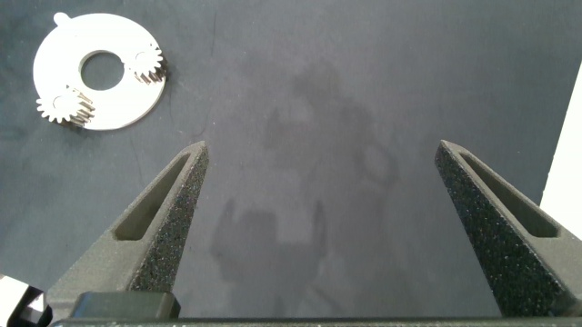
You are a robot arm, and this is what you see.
> How far away from the viewer does the point at (x=39, y=55) sit? (Unit: mm) A rough figure will do.
327 mm.
> What's the depth of the point at (x=25, y=130) in this frame? (Unit: mm) A rough figure will do.
324 mm.
> With the point at (x=337, y=312) as zero, what's the depth of the point at (x=426, y=38)? (Unit: mm) A rough figure will do.
60 mm.
> Which has the larger depth value, the point at (x=429, y=79) or the point at (x=56, y=205)?
The point at (x=429, y=79).
> What depth would a depth sensor at the camera report for the point at (x=396, y=152)? (Unit: mm) A rough figure will do.
376 mm.
> How far from the point at (x=56, y=205) is the point at (x=396, y=152)? (Unit: mm) A rough figure will do.
398 mm.
